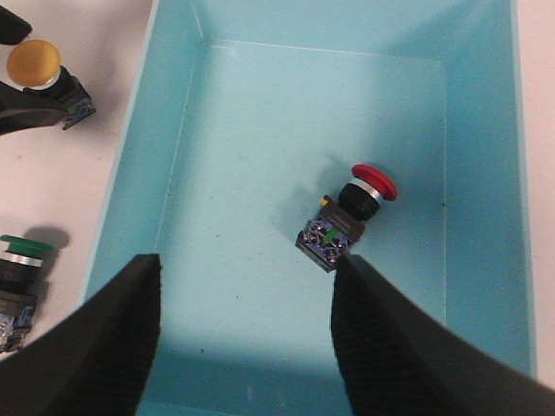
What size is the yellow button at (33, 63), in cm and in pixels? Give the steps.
Actual span ≈ 3.7 cm
Endpoints: (7, 63), (59, 63)
Apparent span = 59 - 7 = 52 px
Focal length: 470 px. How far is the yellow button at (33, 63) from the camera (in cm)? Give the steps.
Depth = focal length * actual span / apparent span = 470 * 3.7 / 52 = 33.4 cm
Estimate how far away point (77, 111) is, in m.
0.393
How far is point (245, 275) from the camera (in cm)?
35.3
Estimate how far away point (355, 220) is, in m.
0.328
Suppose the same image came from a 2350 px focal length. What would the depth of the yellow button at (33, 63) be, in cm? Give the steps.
Depth = focal length * actual span / apparent span = 2350 * 3.7 / 52 = 167.2 cm
